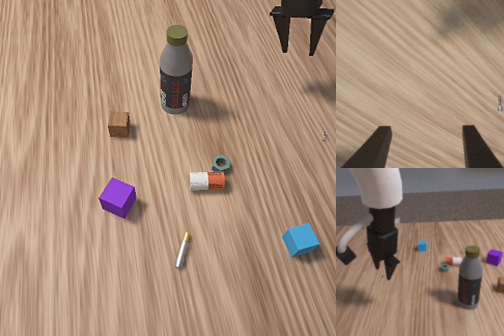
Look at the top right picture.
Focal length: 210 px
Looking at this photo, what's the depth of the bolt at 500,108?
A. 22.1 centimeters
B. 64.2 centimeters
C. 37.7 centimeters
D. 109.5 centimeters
A
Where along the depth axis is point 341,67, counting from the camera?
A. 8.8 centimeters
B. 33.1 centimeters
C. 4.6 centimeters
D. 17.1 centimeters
D
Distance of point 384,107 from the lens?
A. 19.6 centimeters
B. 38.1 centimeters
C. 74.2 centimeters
A
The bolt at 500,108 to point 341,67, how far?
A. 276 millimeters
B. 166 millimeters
B
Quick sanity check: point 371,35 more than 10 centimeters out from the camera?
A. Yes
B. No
A
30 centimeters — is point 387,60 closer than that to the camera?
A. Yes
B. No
A
